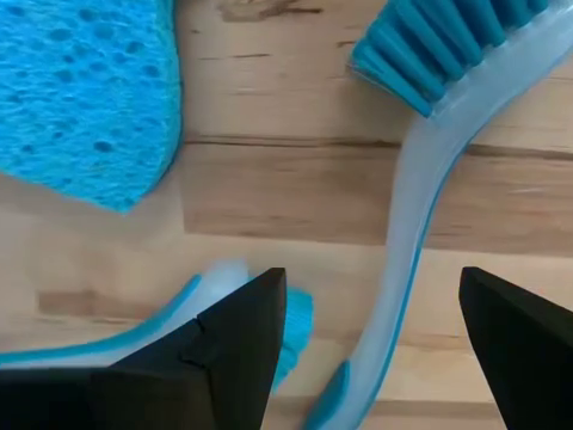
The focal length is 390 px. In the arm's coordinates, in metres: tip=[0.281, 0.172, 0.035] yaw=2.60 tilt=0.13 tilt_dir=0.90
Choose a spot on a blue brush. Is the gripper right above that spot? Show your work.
Blue brush: pixel (431, 180)
Where the gripper would land: (372, 209)
Error right in the image ≈ 0.021 m
Error up in the image ≈ 0.014 m
Image right, in the arm's axes = (cos(yaw), sin(yaw)) = (cos(2.60), sin(2.60)) = (-0.857, 0.516)
Image up, in the arm's axes = (-sin(yaw), cos(yaw)) = (-0.516, -0.857)
Move = error right * image right + error up * image up = 0.021 * (-0.857, 0.516) + 0.014 * (-0.516, -0.857) = (-0.025, -0.001) m
Goal = tip + move = (0.281, 0.172) + (-0.025, -0.001) = (0.256, 0.171) m
Length of the move = sqrt((-0.025)^2 + (-0.001)^2) = 0.025 m
Lined up (within 0.02 m)? 0.025 >= 0.02, so no
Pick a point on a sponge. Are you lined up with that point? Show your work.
Sponge: pixel (67, 90)
Where the gripper would land: (372, 209)
Error right in the image ≈ -0.090 m
Error up in the image ≈ 0.047 m
Image right, in the arm's axes = (cos(yaw), sin(yaw)) = (cos(2.60), sin(2.60)) = (-0.857, 0.516)
Image up, in the arm's axes = (-sin(yaw), cos(yaw)) = (-0.516, -0.857)
Move = error right * image right + error up * image up = -0.090 * (-0.857, 0.516) + 0.047 * (-0.516, -0.857) = (0.053, -0.087) m
Goal = tip + move = (0.281, 0.172) + (0.053, -0.087) = (0.334, 0.085) m
Length of the move = sqrt(0.053^2 + (-0.087)^2) = 0.102 m
Lined up (within 0.02 m)? 0.102 >= 0.02, so no
